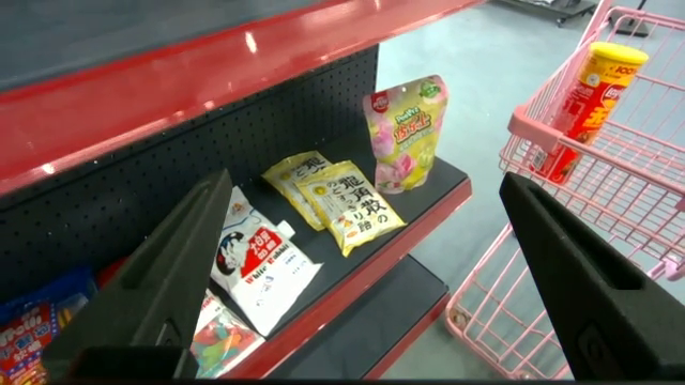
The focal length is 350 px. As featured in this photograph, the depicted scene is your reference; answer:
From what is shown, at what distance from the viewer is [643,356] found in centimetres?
6.7

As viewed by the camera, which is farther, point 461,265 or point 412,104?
point 461,265

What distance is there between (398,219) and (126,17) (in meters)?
0.496

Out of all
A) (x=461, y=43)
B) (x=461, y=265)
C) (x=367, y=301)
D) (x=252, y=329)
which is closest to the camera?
(x=252, y=329)

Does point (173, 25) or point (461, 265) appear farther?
point (461, 265)

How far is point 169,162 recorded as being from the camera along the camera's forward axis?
1.893 feet

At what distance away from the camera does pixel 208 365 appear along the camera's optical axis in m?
0.456

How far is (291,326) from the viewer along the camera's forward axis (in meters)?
0.516

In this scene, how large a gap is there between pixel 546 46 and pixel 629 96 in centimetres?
69.5

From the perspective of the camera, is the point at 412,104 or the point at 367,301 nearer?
the point at 412,104

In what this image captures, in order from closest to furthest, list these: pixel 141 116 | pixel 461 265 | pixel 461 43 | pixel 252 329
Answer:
pixel 141 116, pixel 252 329, pixel 461 265, pixel 461 43

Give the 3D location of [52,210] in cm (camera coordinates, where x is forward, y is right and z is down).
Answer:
(49.5, -41.3, 1.0)

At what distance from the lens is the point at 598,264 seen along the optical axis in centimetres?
8.8

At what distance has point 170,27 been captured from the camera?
208 millimetres

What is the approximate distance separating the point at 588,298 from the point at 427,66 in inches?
94.61

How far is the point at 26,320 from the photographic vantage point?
0.474 m

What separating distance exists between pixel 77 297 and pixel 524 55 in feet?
9.056

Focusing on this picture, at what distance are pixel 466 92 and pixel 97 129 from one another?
2121 mm

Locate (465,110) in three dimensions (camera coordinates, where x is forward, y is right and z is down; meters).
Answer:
(1.893, 0.674, -0.501)

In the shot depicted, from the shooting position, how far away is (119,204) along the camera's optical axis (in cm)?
55.4

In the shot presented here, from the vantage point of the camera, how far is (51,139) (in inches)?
6.97

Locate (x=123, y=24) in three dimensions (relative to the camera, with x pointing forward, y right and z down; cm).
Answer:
(21.8, -13.8, -11.4)
